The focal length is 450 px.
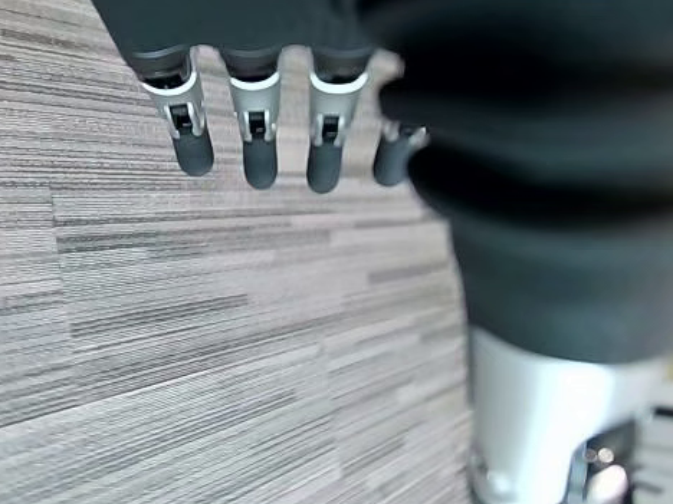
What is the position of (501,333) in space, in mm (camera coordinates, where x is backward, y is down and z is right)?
(-67, 12, 24)

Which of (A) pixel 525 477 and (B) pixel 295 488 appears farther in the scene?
(B) pixel 295 488

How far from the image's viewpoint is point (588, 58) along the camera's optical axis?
4.8 cm

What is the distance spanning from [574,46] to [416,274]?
0.94 meters

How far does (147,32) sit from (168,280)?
0.57 meters

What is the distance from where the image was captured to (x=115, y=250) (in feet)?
1.85

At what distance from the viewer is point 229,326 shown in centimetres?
67.7

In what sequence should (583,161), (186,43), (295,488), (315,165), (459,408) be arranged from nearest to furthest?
1. (583,161)
2. (186,43)
3. (315,165)
4. (295,488)
5. (459,408)

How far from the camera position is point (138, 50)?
89mm

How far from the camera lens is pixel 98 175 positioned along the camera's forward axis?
0.55m

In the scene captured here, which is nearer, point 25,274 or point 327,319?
point 25,274

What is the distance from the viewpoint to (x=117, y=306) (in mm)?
565

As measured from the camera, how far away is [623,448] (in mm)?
82

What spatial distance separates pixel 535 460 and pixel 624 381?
17mm

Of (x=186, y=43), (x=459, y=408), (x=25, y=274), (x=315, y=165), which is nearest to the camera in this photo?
(x=186, y=43)

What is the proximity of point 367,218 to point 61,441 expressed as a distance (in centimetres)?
59.8

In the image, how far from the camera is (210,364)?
656 millimetres

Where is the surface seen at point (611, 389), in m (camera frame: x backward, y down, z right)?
(-0.065, 0.020, 0.040)

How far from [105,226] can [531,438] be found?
58.4 cm

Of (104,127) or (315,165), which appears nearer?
(315,165)

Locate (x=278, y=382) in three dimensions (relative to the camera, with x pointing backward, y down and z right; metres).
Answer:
(-0.733, 0.215, -0.096)

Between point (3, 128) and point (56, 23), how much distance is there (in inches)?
5.48

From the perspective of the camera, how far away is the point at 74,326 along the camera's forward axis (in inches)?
20.95
